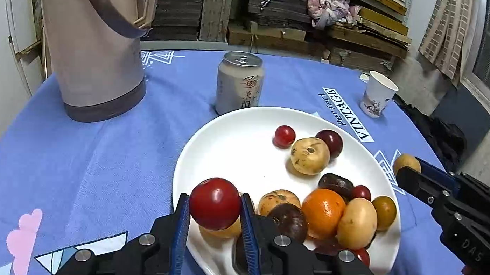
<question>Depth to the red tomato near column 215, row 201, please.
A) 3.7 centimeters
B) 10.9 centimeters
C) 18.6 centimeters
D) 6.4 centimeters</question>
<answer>B</answer>
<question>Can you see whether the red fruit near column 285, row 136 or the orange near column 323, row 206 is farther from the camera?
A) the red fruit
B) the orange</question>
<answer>A</answer>
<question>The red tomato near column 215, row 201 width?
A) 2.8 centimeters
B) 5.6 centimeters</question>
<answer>A</answer>
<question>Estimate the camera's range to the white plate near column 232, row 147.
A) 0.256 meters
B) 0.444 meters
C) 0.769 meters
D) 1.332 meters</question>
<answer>A</answer>
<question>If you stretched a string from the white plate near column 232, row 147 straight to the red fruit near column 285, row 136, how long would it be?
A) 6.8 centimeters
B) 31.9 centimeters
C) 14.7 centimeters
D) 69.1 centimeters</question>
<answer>A</answer>
